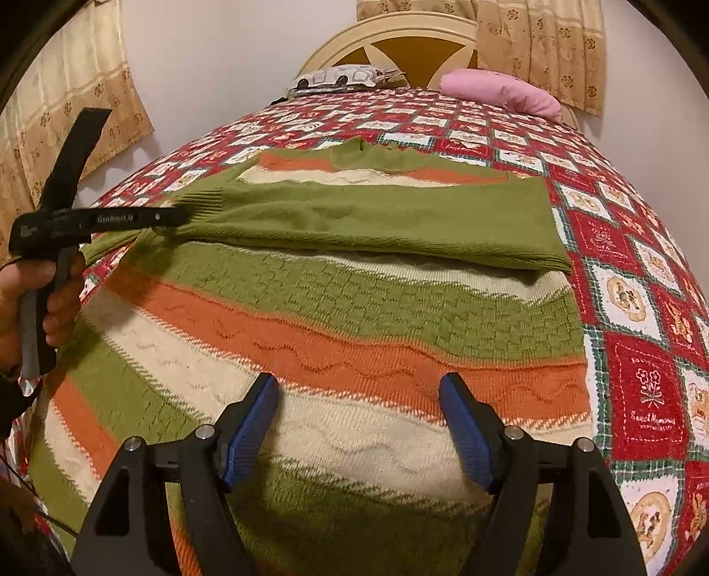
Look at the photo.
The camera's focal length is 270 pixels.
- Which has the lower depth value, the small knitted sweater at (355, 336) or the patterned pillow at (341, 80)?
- the small knitted sweater
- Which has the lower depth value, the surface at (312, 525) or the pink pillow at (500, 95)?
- the surface at (312, 525)
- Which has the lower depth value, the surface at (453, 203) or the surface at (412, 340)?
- the surface at (412, 340)
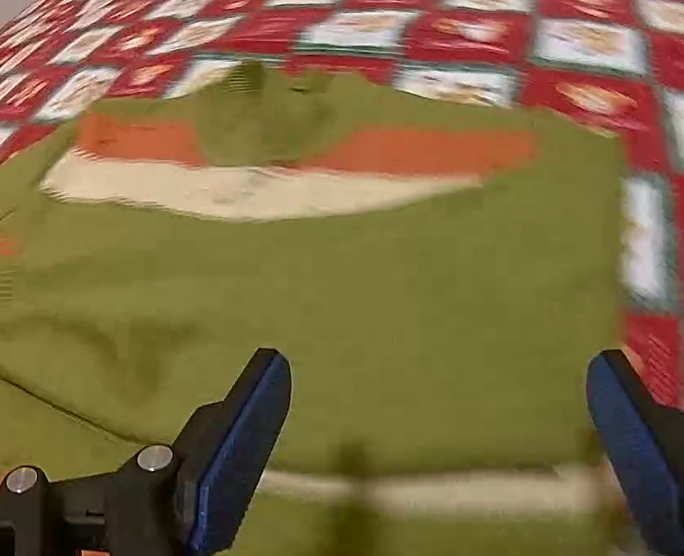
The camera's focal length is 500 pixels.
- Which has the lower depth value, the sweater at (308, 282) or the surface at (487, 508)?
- the surface at (487, 508)
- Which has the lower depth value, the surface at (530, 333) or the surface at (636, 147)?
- the surface at (530, 333)
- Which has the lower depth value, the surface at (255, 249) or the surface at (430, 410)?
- the surface at (430, 410)
